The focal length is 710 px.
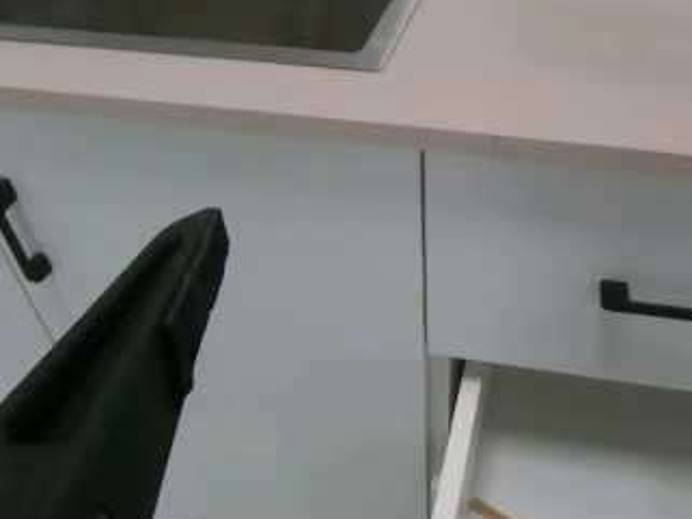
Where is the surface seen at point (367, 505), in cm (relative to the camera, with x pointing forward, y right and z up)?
(79.4, 2.5, -27.7)

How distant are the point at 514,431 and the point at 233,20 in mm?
618

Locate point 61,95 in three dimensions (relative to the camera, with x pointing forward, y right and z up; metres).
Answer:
(0.513, -0.191, 0.111)

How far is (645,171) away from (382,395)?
1.110ft

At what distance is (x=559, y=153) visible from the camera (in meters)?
0.429

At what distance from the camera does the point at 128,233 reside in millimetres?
612

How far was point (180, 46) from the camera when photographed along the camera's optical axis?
0.559 meters

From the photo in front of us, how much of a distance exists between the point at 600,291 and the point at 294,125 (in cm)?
24.8

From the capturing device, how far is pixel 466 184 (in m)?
0.482

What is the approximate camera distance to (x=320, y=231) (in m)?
0.549

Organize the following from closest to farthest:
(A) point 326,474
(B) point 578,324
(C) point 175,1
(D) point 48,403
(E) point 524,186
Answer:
(D) point 48,403 → (E) point 524,186 → (B) point 578,324 → (A) point 326,474 → (C) point 175,1

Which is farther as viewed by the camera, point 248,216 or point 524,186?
point 248,216

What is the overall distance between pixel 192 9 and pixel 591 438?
720 mm

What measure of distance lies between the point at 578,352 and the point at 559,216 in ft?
0.460

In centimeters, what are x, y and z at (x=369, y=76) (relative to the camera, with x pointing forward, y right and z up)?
(50.2, 1.7, 12.9)

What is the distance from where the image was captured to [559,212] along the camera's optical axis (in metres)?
0.476

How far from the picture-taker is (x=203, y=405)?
0.751 meters

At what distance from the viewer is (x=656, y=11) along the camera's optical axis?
1.879ft

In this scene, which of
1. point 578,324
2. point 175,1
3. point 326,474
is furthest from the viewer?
point 175,1

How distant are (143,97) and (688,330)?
0.429 meters

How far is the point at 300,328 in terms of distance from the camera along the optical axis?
0.629 metres

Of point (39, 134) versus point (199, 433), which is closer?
point (39, 134)
